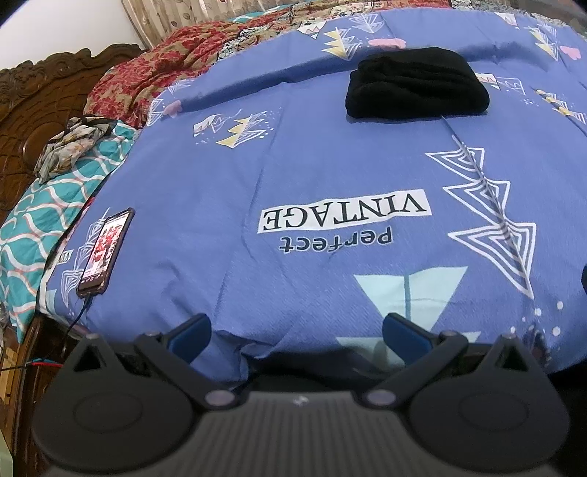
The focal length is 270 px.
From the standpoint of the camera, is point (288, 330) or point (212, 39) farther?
point (212, 39)

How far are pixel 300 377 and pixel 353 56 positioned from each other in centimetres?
58.8

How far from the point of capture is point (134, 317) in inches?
9.58

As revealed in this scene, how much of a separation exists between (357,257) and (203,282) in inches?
5.41

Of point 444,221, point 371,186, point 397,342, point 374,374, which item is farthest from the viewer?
point 371,186

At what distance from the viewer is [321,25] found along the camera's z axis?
511 mm

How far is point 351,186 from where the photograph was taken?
0.843 feet

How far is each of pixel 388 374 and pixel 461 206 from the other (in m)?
0.150

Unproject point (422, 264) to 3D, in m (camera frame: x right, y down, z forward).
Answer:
(0.090, 0.010, 0.183)

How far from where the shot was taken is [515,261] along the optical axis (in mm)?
154

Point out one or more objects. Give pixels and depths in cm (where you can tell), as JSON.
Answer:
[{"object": "teal patterned pillow", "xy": [55, 206]}, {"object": "black pants", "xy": [416, 84], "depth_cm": 27.6}, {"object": "phone", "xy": [106, 253], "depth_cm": 32.6}, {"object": "red floral blanket", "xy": [176, 58], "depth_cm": 67.9}, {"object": "blue printed bedsheet", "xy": [329, 165], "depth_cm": 28.8}, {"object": "carved headboard", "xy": [32, 95]}]

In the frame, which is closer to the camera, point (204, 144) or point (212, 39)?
point (204, 144)

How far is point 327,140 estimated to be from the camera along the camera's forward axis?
0.325 m

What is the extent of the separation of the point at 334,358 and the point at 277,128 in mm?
340

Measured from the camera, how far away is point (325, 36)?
0.495 meters

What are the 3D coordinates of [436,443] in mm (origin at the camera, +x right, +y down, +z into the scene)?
(29, 41, 41)

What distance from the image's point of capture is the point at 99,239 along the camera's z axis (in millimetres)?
360

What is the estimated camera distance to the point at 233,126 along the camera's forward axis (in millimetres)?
449
